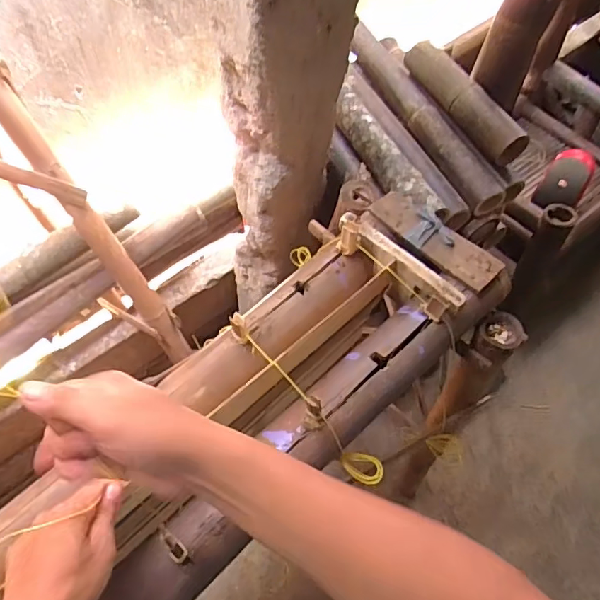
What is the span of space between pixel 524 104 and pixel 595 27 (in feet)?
1.952

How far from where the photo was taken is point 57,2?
44.18 inches

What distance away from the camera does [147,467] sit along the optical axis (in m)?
0.335

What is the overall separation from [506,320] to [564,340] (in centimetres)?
132.2

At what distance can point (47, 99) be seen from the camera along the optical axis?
1265 mm

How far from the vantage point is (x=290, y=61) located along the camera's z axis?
71.0 centimetres

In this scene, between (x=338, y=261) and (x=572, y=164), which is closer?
(x=338, y=261)

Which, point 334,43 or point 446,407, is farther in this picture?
point 446,407

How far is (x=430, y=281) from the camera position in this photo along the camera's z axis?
610 mm

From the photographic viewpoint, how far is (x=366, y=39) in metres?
1.136

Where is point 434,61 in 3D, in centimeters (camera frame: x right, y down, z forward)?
(26.1, -46.3, 100.4)

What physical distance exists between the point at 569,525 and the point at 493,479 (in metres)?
0.229

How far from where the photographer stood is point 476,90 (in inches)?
37.46

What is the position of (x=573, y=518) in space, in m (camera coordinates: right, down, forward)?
(0.776, 0.621, 1.466)

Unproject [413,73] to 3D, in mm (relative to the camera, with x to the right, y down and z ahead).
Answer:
(230, -457, 1045)

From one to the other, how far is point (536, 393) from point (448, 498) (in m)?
0.459

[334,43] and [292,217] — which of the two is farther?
[292,217]

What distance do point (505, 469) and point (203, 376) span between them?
49.02 inches

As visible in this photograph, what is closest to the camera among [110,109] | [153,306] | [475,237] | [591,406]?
[475,237]

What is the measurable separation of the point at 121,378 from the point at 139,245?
0.902 meters

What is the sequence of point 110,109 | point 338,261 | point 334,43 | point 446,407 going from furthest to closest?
1. point 110,109
2. point 446,407
3. point 334,43
4. point 338,261

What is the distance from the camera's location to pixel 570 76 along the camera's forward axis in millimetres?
1693

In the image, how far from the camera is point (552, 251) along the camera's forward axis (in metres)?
1.417
